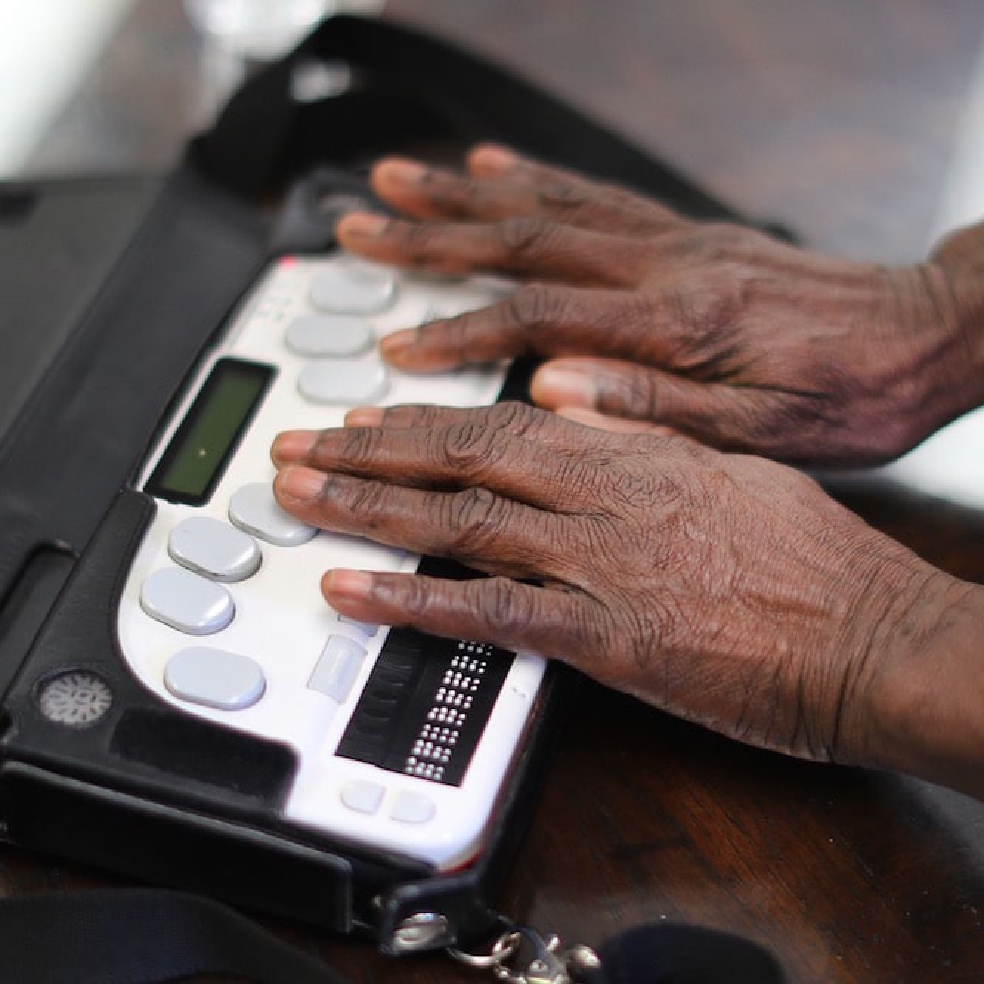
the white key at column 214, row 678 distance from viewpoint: 60.3 centimeters
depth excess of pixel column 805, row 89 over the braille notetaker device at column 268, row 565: 25.8 centimeters
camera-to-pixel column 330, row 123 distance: 83.0 centimeters
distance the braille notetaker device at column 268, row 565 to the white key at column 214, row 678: 4.9 centimeters
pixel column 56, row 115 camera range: 86.6 centimeters
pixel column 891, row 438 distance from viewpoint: 72.6 centimeters
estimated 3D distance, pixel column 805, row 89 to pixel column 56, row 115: 31.5 centimeters
